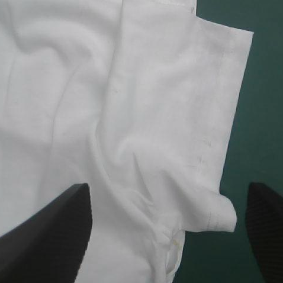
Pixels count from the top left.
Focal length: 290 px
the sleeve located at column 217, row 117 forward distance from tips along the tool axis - 13.9 cm.
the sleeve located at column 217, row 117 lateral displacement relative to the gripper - 4.5 cm right.
